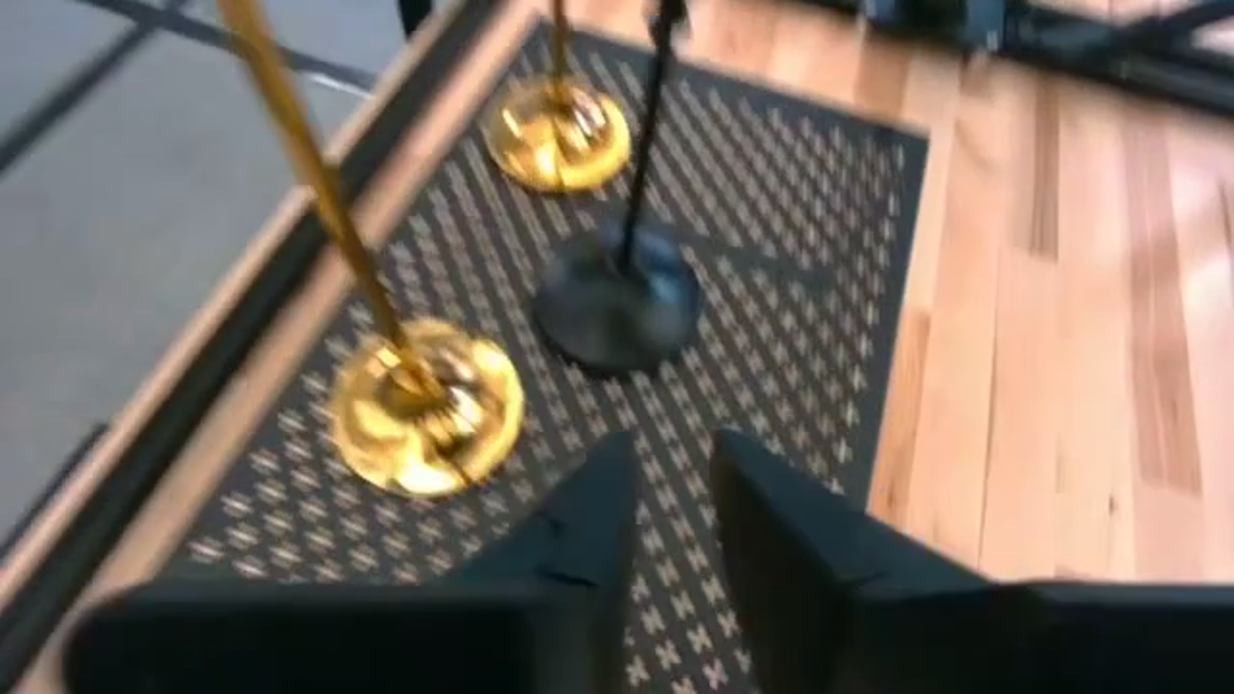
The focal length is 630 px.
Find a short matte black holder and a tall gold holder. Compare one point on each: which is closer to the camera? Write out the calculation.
Short matte black holder: pixel (619, 297), depth ≈ 25.6 cm
Tall gold holder: pixel (554, 124), depth ≈ 29.0 cm
Depths: 25.6 < 29.0
Closer: short matte black holder
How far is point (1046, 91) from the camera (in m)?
0.591
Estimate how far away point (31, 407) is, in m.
1.190
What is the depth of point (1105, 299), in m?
0.477
